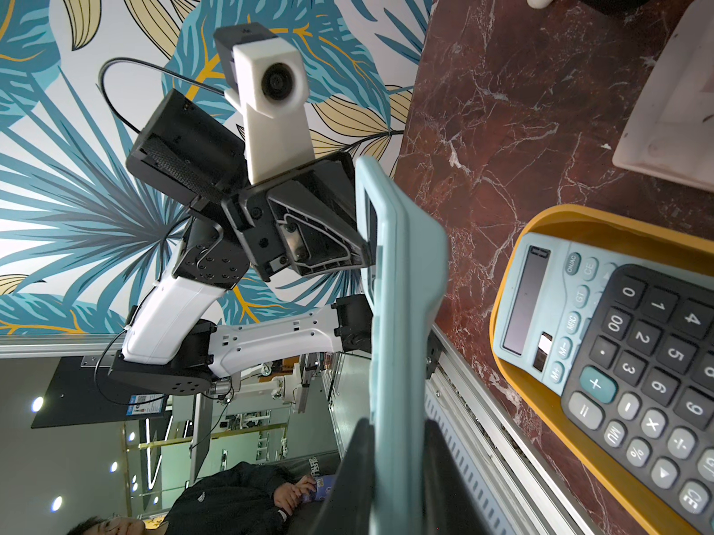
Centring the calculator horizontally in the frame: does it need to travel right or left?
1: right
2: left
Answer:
2
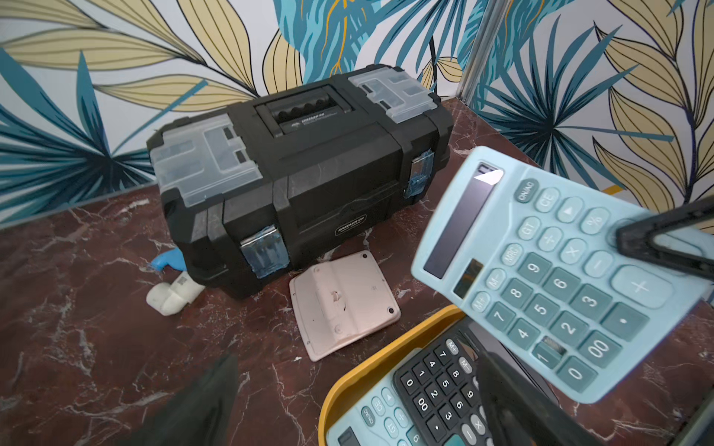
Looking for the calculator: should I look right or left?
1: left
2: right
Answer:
2
